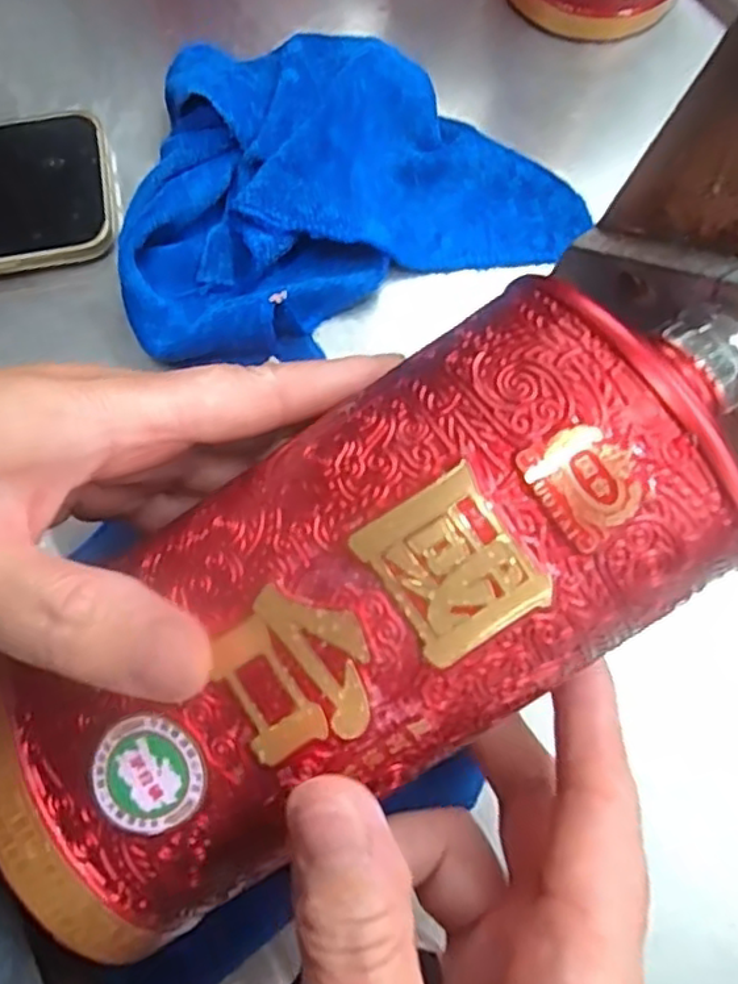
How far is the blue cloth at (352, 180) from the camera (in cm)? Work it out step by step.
Endpoints: (123, 218), (590, 218)
Real span: about 20.1 cm
Span in pixels = 590 - 123 = 467 px
Focal length: about 760 px
Depth = focal length * real span / span in pixels = 760 * 20.1 / 467 = 32.7 cm
